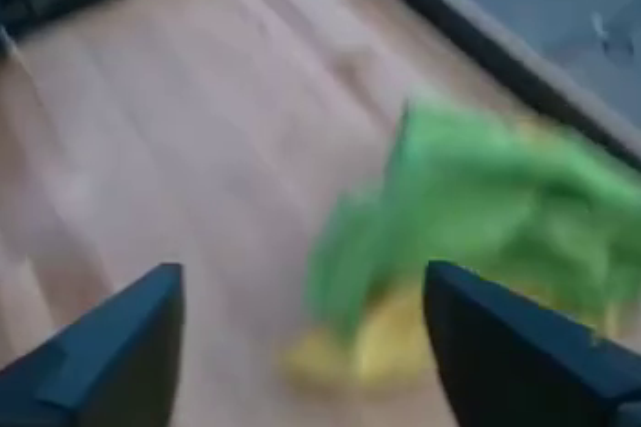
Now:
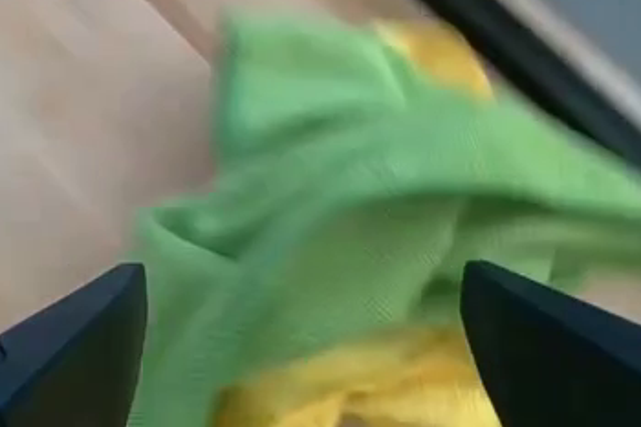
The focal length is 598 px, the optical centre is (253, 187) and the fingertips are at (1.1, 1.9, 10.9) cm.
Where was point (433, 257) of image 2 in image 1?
[516, 219]
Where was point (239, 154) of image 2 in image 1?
[403, 167]
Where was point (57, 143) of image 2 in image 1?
[288, 165]
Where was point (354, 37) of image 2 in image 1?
[484, 112]
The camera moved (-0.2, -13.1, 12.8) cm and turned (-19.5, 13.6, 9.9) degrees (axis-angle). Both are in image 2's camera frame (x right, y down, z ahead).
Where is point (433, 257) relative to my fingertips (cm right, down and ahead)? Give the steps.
Same point in image 1: (516, 219)
Lens distortion: small
Without the rotation = (516, 219) rotated by (19.5, -13.6, -9.9) degrees = (352, -18)
Shift in y = -18 - 257 = -275 px
Pixels from centre = -18 - 187 = -205 px
Depth = (focal length * move down - pixels from centre * move ahead) / shift = (598 * (-13.1) - (-205) * 12.8) / (-275) = (-7833.8 - (-2624)) / (-275) = -5209.8 / (-275) = 18.9 cm
Right of the camera = (x - centre x) * depth / focal length = (433 - 253) * 18.9 / 598 = 5.7 cm
Down from the camera = (y - centre y) * depth / focal length = (257 - 187) * 18.9 / 598 = 2.2 cm
Offset = (right, down, depth) - fingertips = (5.7, 2.2, 18.9) - (1.1, 1.9, 10.9) = (4.6, 0.3, 8.0) cm
Would the fingertips close on that exact spot? no
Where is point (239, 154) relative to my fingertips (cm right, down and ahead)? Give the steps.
Same point in image 1: (403, 167)
Lens distortion: small
Without the rotation = (403, 167) rotated by (19.5, -13.6, -9.9) degrees = (239, -59)
Shift in y = -59 - 154 = -213 px
Pixels from centre = -59 - 187 = -246 px
Depth = (focal length * move down - pixels from centre * move ahead) / shift = (598 * (-13.1) - (-246) * 12.8) / (-213) = (-7833.8 - (-3148.8)) / (-213) = -4685 / (-213) = 22.0 cm
Right of the camera = (x - centre x) * depth / focal length = (239 - 253) * 22.0 / 598 = -0.5 cm
Down from the camera = (y - centre y) * depth / focal length = (154 - 187) * 22.0 / 598 = -1.2 cm
Offset = (right, down, depth) - fingertips = (-0.5, -1.2, 22.0) - (1.1, 1.9, 10.9) = (-1.6, -3.1, 11.1) cm
Would the fingertips close on that exact spot? no
